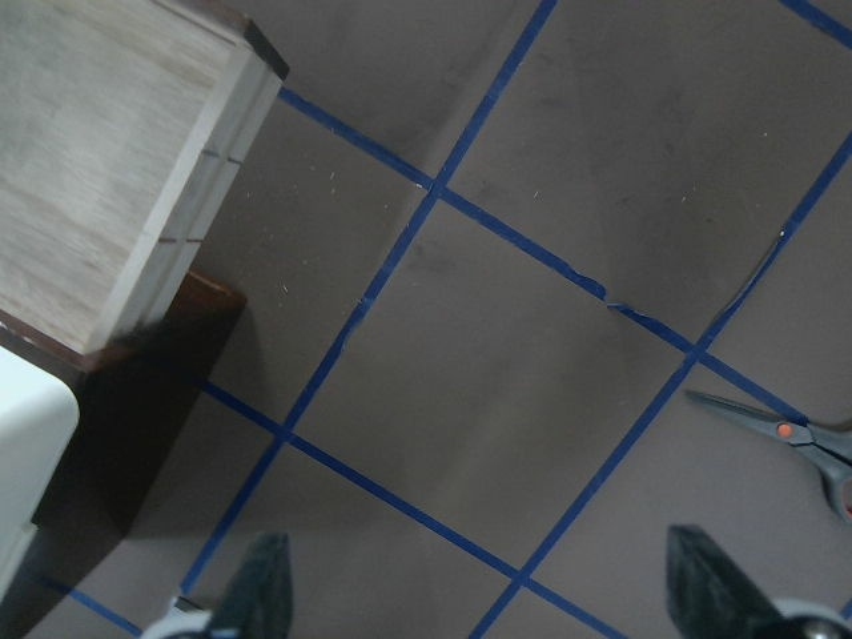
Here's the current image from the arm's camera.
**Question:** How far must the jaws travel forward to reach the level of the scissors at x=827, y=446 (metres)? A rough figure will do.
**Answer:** 0.31

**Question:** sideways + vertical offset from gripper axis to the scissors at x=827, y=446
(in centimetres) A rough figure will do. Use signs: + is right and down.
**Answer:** [29, 7]

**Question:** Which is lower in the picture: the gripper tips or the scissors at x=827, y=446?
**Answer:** the gripper tips

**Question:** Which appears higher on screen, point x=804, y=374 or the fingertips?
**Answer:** point x=804, y=374

